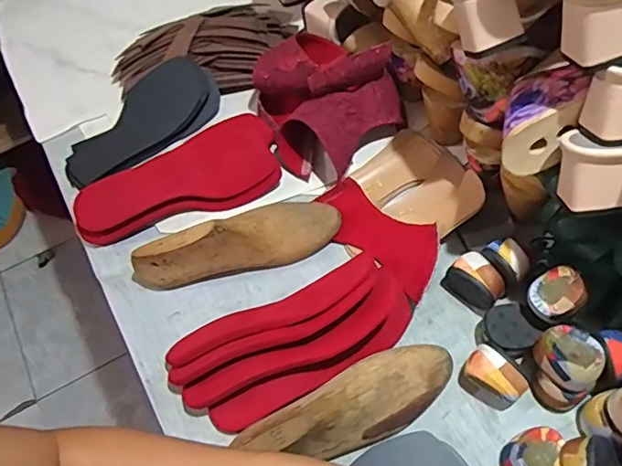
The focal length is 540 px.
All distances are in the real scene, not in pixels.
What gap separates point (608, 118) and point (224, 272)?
43.0 cm

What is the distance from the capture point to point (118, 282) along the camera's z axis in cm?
65.8

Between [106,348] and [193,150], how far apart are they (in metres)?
0.97

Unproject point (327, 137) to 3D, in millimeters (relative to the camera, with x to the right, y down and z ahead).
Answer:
(21, -116, 655)

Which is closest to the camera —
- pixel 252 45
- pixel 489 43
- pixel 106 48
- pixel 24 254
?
pixel 489 43

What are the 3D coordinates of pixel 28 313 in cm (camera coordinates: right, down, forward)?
(-77.0, 22.2, 154.1)

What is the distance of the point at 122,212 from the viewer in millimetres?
669

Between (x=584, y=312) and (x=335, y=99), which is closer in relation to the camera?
(x=584, y=312)

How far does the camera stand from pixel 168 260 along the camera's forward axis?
0.61 meters

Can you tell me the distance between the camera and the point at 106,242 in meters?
0.68

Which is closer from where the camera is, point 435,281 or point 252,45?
point 435,281

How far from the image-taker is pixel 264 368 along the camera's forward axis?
55.7 cm

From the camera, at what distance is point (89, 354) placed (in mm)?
1535

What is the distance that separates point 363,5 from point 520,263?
39.2 centimetres

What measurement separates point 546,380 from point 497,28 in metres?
0.34

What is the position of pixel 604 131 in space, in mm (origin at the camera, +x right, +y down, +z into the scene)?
(239, -83, 426)

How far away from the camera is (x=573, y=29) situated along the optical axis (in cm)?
40.2

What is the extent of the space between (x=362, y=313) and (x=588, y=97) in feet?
0.96

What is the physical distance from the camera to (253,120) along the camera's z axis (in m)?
0.71

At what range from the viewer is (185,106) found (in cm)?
74.7

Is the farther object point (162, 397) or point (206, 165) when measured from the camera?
point (206, 165)

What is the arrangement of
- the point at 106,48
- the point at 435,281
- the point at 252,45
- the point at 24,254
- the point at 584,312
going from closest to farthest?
the point at 584,312
the point at 435,281
the point at 252,45
the point at 106,48
the point at 24,254

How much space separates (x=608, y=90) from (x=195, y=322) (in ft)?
1.56
